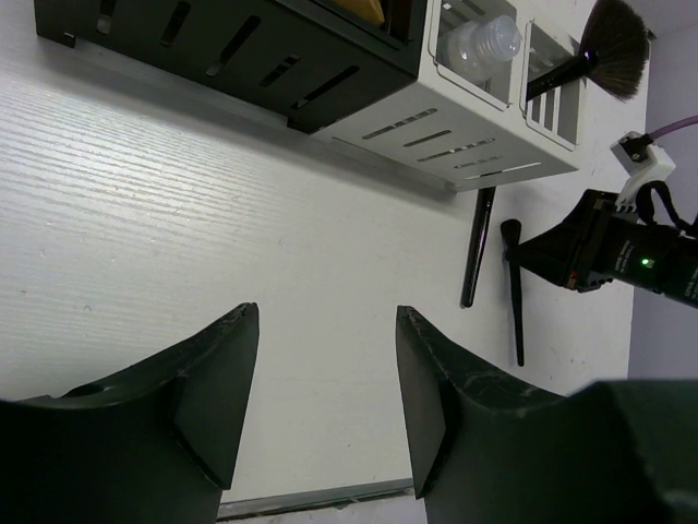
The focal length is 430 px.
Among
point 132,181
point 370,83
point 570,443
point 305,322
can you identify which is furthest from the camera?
point 305,322

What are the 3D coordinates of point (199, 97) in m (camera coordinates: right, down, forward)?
(-0.102, -0.121, 0.307)

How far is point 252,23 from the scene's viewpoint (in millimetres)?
216

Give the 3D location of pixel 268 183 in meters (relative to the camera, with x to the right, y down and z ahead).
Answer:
(-0.057, -0.065, 0.337)

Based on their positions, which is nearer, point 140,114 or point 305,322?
point 140,114

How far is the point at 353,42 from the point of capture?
0.731 feet

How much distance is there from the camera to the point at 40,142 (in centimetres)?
25.4

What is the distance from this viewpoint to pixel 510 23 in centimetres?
27.7

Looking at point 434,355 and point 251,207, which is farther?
point 251,207

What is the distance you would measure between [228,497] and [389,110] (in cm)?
30.4

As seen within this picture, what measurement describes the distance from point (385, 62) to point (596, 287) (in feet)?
1.097

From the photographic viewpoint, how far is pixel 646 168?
0.385 meters

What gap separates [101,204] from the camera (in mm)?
273

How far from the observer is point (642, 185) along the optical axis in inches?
15.36

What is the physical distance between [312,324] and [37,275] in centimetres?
19.5

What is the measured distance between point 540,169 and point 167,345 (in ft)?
1.071

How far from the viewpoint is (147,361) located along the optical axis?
0.309 ft

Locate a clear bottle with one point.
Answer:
[480, 42]
